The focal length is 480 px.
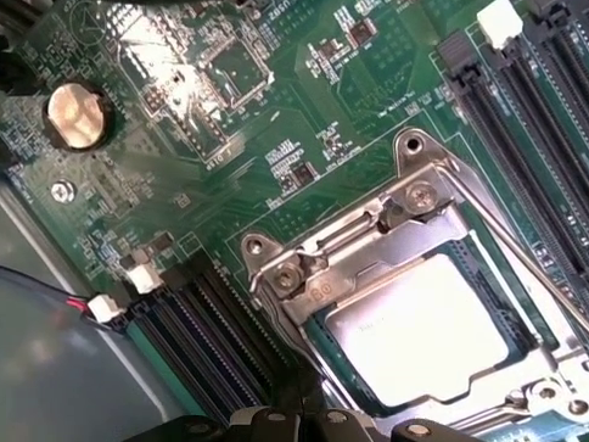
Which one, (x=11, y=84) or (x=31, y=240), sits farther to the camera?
(x=31, y=240)

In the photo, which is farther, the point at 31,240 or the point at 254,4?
the point at 31,240

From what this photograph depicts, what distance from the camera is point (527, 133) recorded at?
0.428ft

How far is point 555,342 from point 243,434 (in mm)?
96

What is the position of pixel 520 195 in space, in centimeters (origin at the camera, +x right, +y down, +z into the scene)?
(6.1, -0.7, 13.5)

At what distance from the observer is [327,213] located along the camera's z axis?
14.8 cm

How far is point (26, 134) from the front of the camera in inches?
6.30

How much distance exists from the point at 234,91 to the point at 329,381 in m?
0.10

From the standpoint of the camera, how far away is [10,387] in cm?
12.7

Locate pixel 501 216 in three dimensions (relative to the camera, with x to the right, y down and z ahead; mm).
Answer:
(57, -1, 137)

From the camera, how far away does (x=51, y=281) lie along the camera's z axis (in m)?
0.16

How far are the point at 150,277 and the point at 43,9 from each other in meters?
0.10

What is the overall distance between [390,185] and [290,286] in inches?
1.67

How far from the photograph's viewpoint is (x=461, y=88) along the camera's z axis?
11.9 cm

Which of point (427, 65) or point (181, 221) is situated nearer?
point (427, 65)

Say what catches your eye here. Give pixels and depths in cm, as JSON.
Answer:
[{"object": "cpu", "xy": [424, 329], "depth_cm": 14.4}, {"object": "motherboard socket", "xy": [418, 287], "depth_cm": 14.1}]

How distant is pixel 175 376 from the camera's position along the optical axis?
17.1cm

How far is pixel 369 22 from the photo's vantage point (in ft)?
0.43
